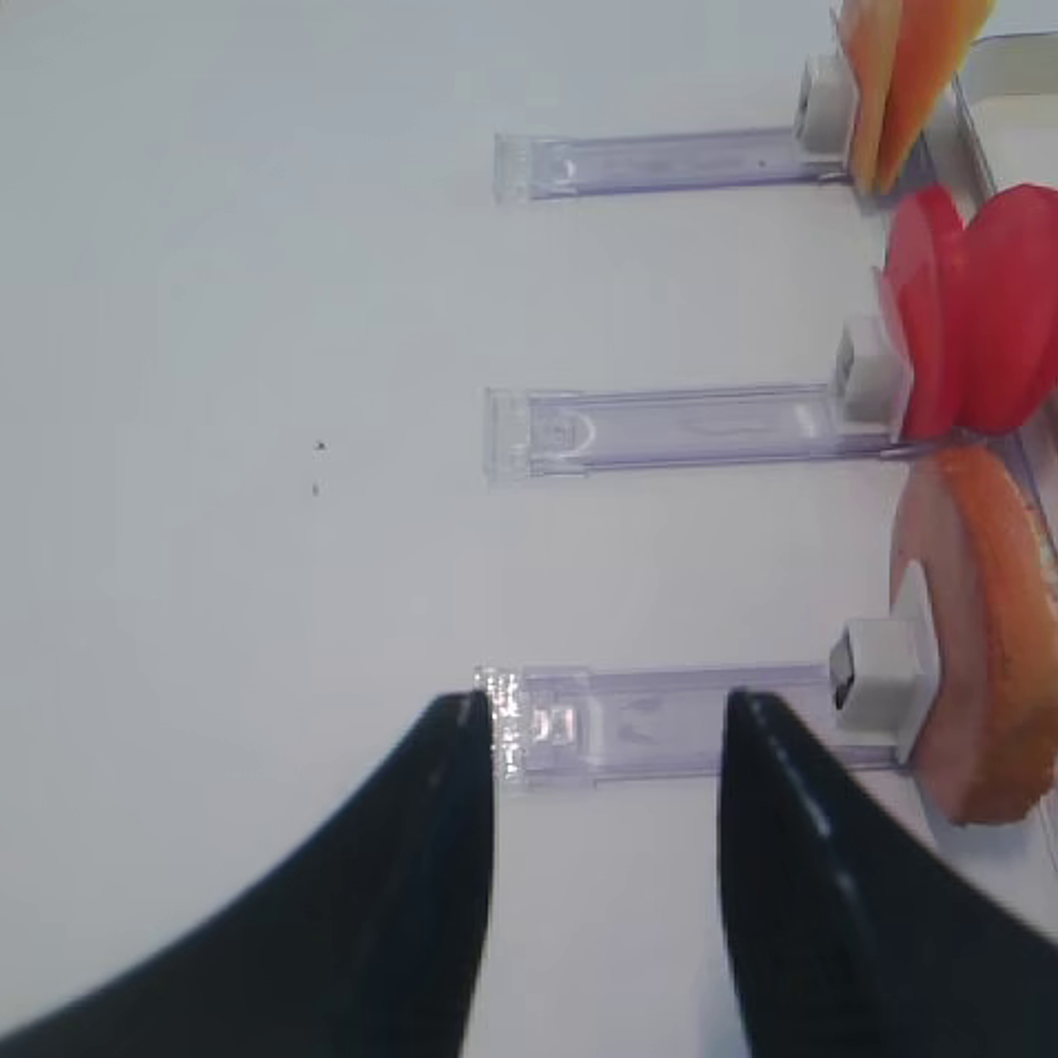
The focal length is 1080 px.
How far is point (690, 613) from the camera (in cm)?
34.9
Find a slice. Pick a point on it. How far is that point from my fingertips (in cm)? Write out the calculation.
Where the fingertips would meet: pixel (608, 733), depth: about 12.1 cm
Slice: pixel (992, 733), depth: about 24.3 cm
Forward = object depth - fingertip depth = 24.3 - 12.1 = 12.2 cm
Right of the fingertips: about 8.6 cm
Down from the fingertips: about 2.8 cm
Straight-line distance = sqrt(forward^2 + right^2 + down^2) = sqrt(12.2^2 + 8.6^2 + 2.8^2) = 15.2 cm
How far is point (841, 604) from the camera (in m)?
0.35
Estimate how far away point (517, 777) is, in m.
0.32
